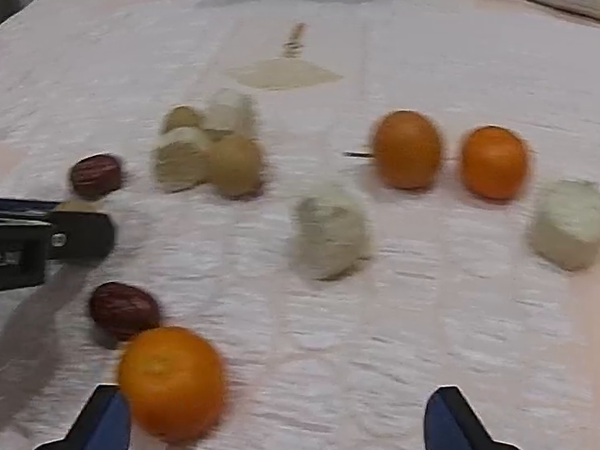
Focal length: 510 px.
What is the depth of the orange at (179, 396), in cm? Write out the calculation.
Physical size ≈ 3.5 cm
Edges: (149, 329), (198, 436)
Size in pixels = √((198 − 149)² + (436 − 329)²) = 118 px
Distance from the camera = focal length × physical size / size in pixels = 510 × 3.5 / 118 = 15.1 cm
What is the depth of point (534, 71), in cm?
27.1
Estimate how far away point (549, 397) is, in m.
0.139
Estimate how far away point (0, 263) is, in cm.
12.0
